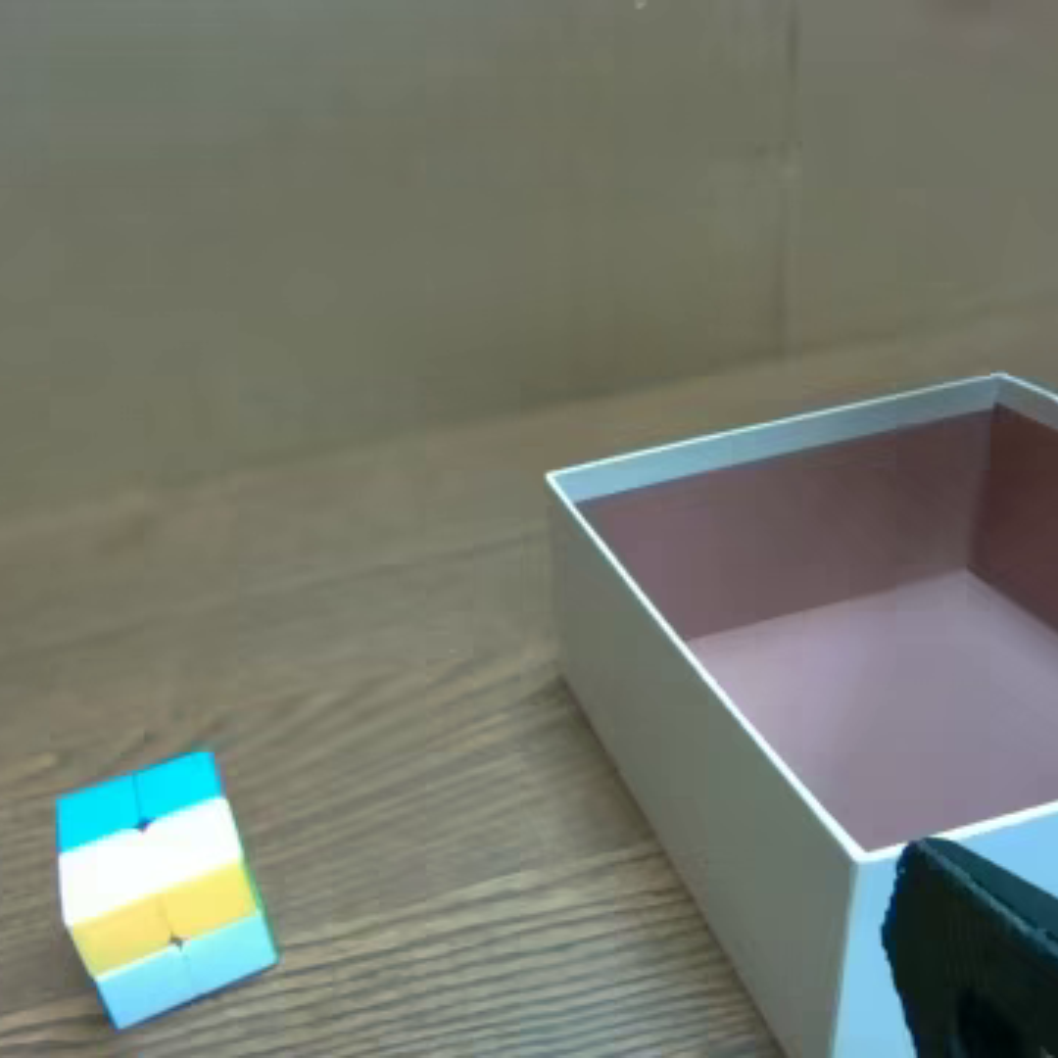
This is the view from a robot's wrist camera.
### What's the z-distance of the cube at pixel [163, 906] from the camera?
26.0 centimeters.

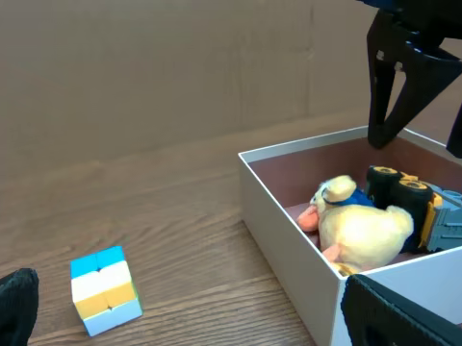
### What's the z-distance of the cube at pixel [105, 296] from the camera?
25.9 centimeters.

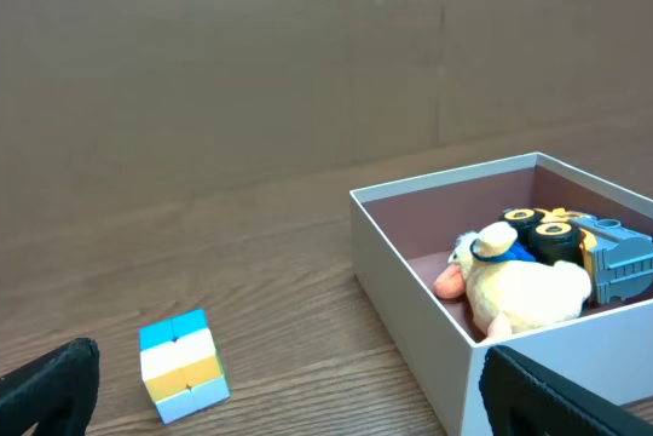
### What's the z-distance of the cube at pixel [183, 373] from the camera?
25.9 centimeters.

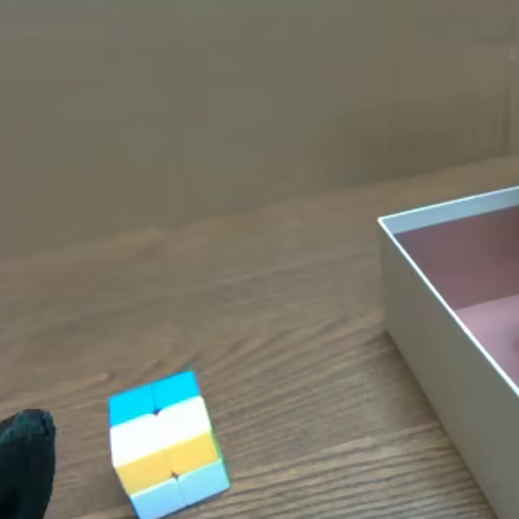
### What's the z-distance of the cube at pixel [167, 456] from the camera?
26.0 centimeters.

